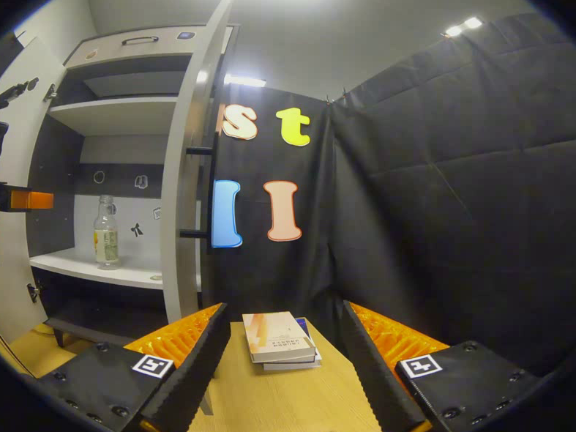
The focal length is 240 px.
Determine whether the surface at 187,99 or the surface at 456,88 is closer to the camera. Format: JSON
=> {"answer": "surface at 187,99"}
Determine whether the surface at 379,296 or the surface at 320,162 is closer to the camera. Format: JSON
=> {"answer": "surface at 379,296"}
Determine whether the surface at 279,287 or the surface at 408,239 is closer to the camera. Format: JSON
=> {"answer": "surface at 408,239"}
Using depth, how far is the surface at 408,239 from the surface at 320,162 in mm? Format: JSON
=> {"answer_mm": 654}
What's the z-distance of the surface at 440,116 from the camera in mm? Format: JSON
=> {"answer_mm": 636}
